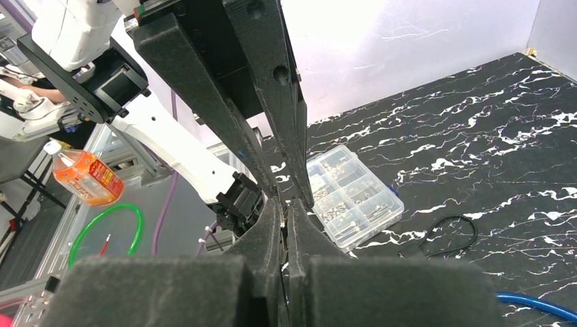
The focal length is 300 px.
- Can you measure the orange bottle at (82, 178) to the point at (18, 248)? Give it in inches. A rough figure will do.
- 77 inches
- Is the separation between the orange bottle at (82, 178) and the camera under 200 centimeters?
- Yes
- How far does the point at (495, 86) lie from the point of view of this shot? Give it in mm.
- 684 millimeters
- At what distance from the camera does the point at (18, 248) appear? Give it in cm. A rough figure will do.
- 200 centimeters
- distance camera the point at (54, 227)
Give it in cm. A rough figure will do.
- 205 centimeters
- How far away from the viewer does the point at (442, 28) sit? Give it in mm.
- 698 millimeters
